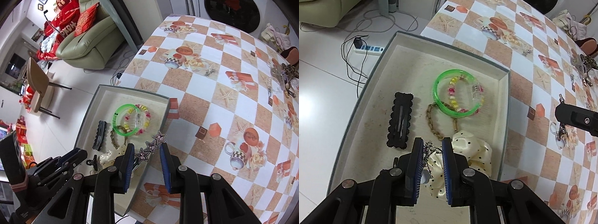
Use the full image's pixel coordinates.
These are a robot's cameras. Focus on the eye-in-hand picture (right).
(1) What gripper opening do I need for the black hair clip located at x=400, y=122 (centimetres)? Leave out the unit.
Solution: 2.7
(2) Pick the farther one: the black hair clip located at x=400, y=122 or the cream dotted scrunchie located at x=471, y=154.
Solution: black hair clip
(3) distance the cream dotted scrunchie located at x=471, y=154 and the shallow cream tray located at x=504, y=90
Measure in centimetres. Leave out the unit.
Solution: 14.2
